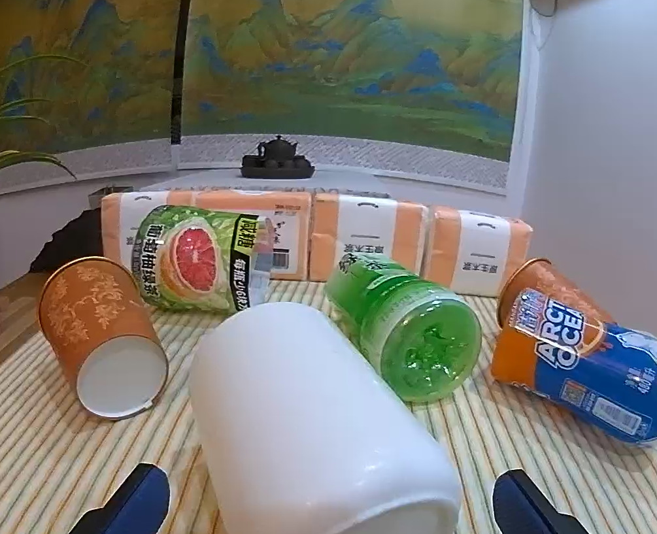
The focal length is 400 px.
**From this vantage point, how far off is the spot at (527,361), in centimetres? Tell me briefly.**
The distance between the lens and the spot at (527,361) is 21.2 cm.

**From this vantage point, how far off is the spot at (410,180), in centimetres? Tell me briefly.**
The distance between the lens and the spot at (410,180) is 172.0 cm.

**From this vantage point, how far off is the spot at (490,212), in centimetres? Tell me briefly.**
The distance between the lens and the spot at (490,212) is 174.3 cm.

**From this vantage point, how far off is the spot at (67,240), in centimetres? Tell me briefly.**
The distance between the lens and the spot at (67,240) is 131.2 cm.

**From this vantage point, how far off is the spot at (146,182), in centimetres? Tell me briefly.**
The distance between the lens and the spot at (146,182) is 172.2 cm.

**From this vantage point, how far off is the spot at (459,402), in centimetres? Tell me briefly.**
The distance between the lens and the spot at (459,402) is 22.2 cm.

